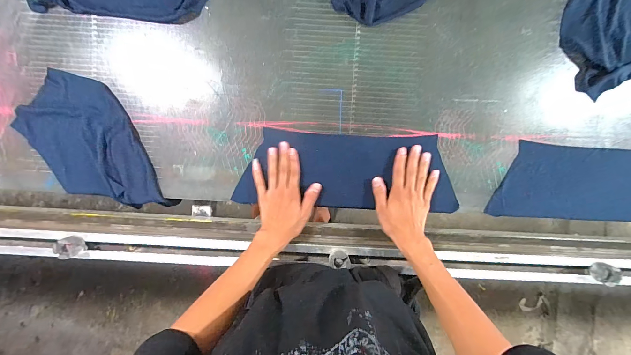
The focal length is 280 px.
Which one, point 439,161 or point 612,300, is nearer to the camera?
point 439,161

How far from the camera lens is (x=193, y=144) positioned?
56.0cm

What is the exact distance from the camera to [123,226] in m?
0.568

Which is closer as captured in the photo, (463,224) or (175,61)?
(175,61)

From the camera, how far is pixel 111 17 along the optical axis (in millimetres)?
552

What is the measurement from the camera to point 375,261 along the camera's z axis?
575 millimetres

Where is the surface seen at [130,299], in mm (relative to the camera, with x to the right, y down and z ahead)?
(-941, 624, 1438)

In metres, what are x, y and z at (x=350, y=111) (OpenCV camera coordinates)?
(0.069, -0.130, 0.554)

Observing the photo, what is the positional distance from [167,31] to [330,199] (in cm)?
45.6

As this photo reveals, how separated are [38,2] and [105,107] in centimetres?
23.0

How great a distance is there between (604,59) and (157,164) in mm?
866

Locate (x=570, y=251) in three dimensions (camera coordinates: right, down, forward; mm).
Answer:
(511, 149, 566)

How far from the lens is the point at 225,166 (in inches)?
22.11

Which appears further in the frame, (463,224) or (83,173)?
(463,224)

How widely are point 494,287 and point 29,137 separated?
5.784 feet

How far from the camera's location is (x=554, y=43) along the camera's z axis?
21.23 inches

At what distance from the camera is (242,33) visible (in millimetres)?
547

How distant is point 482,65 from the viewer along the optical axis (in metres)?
0.551

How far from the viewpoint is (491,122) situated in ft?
1.817

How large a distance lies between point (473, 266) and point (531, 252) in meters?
0.112

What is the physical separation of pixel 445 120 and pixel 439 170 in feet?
0.325
